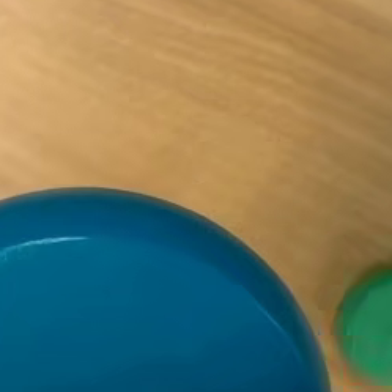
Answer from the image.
Which is the more faraway one, the spot at pixel column 51, row 25 or the spot at pixel column 7, row 348?
the spot at pixel column 51, row 25
Which is the more faraway one, the spot at pixel column 391, row 356 or the spot at pixel column 10, row 336?
the spot at pixel column 391, row 356
Which is the more faraway one, the spot at pixel column 142, row 345 or the spot at pixel column 218, row 2?
the spot at pixel column 218, row 2
Between the spot at pixel column 218, row 2 and the spot at pixel column 142, row 345, how far is it?
25.4 cm
Can you tell how far the spot at pixel column 104, row 4 is from the camera?
29.2 cm
